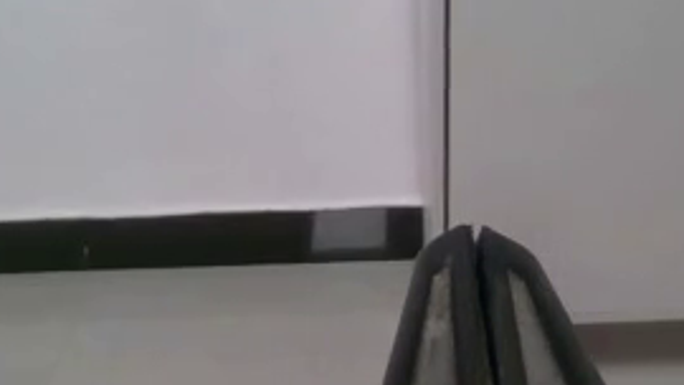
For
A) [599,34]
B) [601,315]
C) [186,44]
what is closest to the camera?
[599,34]

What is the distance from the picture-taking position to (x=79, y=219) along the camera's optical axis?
2.651ft

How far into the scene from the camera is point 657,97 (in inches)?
19.06

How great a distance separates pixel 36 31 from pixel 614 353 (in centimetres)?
54.5

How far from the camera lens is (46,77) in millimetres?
741

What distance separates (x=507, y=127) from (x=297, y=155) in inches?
12.28

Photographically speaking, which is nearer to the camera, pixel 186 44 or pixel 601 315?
pixel 601 315

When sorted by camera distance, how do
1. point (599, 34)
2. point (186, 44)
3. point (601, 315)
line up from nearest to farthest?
point (599, 34) < point (601, 315) < point (186, 44)

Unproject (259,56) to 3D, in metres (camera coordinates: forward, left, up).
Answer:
(0.726, 0.068, 0.112)

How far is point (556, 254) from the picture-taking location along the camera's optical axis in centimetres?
55.0

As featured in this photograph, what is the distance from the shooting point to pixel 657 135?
0.50 m

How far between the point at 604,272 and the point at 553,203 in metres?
0.07

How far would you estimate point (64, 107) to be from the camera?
2.476ft

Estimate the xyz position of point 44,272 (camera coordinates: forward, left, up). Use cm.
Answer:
(83.6, 29.1, -8.0)

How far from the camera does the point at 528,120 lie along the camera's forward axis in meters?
0.49

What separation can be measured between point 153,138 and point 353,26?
0.682 feet

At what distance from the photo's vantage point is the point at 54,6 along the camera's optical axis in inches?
27.86

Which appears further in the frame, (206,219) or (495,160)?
(206,219)

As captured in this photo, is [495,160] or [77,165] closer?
[495,160]

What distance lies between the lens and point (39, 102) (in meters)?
0.75

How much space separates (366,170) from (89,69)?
0.25 metres

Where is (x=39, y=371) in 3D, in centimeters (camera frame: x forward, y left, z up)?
(74.0, 26.6, -15.9)

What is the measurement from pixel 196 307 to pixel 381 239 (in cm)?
18.8
